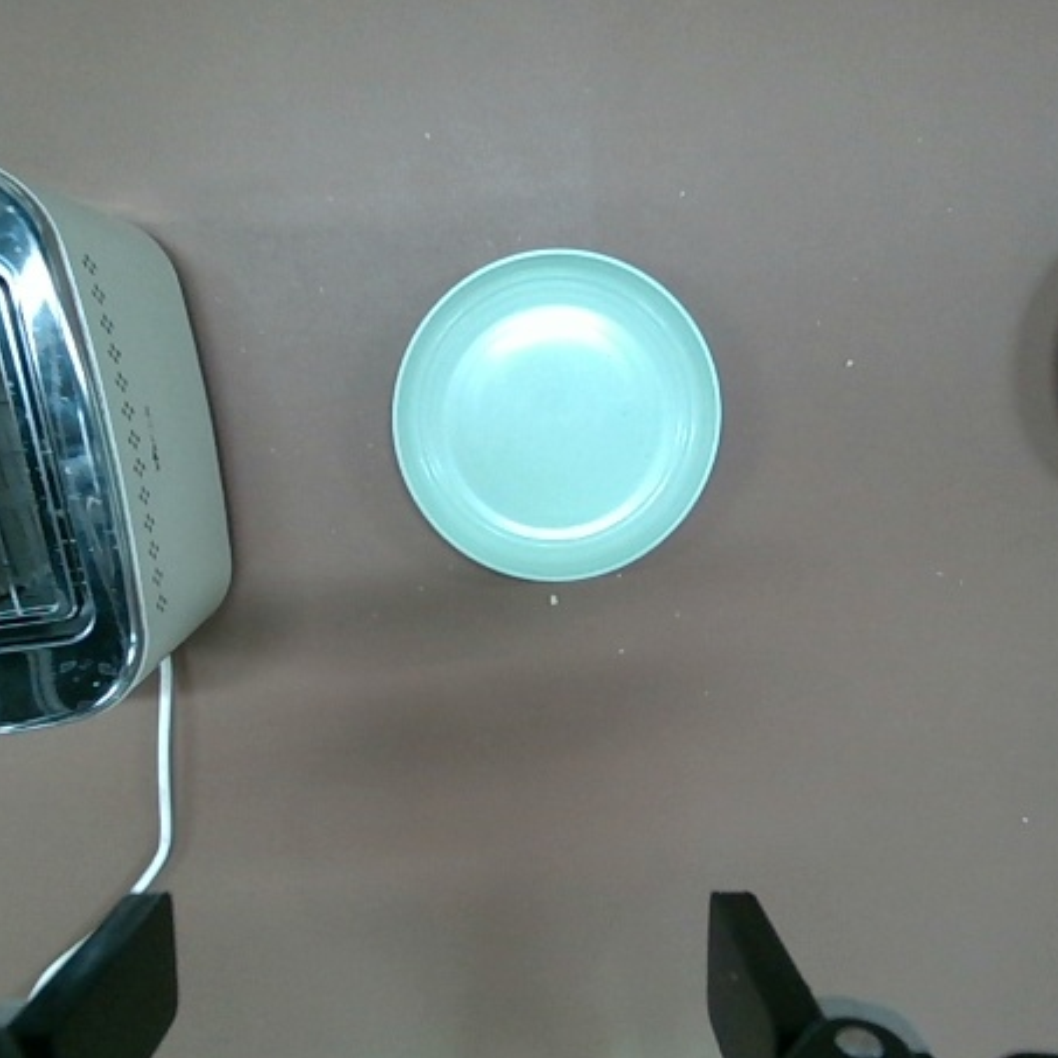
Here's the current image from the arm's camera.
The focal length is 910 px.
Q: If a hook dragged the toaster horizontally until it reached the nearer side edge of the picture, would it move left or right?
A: left
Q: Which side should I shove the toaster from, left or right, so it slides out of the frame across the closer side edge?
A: right
